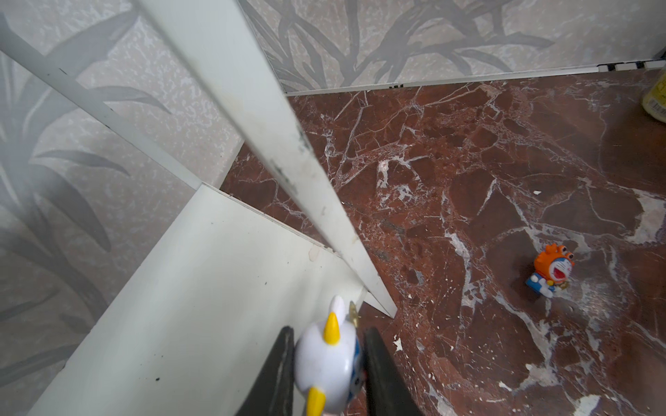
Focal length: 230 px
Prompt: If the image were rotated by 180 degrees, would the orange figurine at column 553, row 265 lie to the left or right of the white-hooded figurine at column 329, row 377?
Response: left

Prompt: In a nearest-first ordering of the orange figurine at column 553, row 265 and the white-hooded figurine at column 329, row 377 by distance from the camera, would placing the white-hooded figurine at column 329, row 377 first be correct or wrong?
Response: correct

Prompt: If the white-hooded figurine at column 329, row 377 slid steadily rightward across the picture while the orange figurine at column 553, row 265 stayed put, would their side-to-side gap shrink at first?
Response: yes

